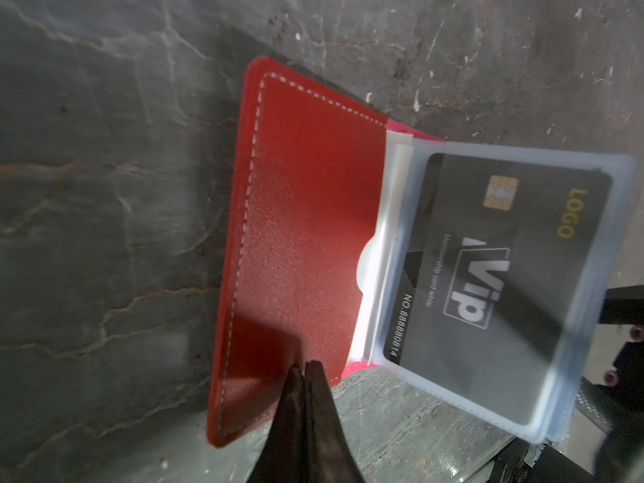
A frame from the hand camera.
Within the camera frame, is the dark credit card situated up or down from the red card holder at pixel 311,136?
down
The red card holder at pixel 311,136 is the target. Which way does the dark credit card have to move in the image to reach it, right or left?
left
